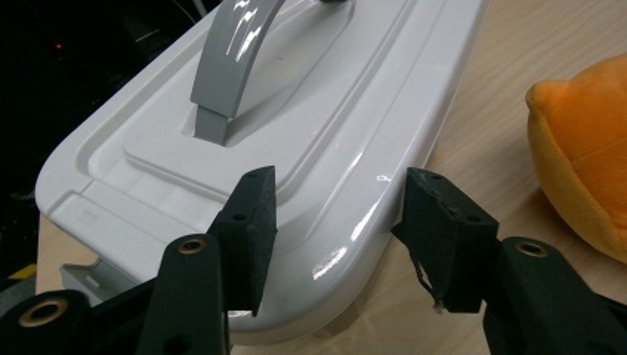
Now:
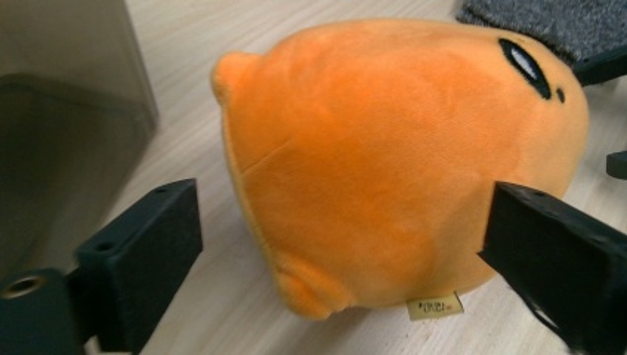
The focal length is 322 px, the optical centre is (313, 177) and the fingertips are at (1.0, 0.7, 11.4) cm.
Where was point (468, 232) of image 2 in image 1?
out of view
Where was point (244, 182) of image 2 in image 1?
[576, 166]
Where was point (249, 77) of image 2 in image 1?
[571, 95]
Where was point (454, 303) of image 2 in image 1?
out of view
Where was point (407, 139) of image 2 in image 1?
out of view
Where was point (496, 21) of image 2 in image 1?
out of view
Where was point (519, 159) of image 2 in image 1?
out of view
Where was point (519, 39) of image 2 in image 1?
out of view
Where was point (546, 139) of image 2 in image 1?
out of view
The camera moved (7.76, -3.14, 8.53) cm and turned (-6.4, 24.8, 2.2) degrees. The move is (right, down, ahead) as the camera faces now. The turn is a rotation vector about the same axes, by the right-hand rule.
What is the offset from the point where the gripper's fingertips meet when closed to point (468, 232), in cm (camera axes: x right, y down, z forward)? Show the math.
In image 1: out of view, so can't triangulate
Depth by eye: about 9.7 cm
Right of the camera = (x - centre x) * depth / focal length = (468 - 313) * 9.7 / 322 = 4.7 cm
Down from the camera = (y - centre y) * depth / focal length = (232 - 177) * 9.7 / 322 = 1.7 cm
Offset = (right, down, depth) - fingertips = (4.7, 1.7, 9.7) - (1.0, 0.7, 11.4) = (3.7, 1.0, -1.7) cm
Between the fingers? maybe
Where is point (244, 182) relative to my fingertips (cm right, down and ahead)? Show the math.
In image 1: (576, 166)
Lens distortion: small
Corrected for the turn = (576, 166) rotated by (6.4, -24.8, -2.2) degrees = (396, 129)
Shift in x = 396 - 244 = 152 px
Pixels from centre = 396 - 313 = 83 px
Depth = (focal length * move right - pixels from centre * move ahead) / shift = (322 * 7.76 - 83 * 8.53) / 152 = (2498.72 - 707.99) / 152 = 1790.73 / 152 = 11.8 cm
Right of the camera = (x - centre x) * depth / focal length = (244 - 313) * 11.8 / 322 = -2.5 cm
Down from the camera = (y - centre y) * depth / focal length = (182 - 177) * 11.8 / 322 = 0.2 cm
Offset = (right, down, depth) - fingertips = (-2.5, 0.2, 11.8) - (1.0, 0.7, 11.4) = (-3.5, -0.5, 0.4) cm
Between the fingers? maybe
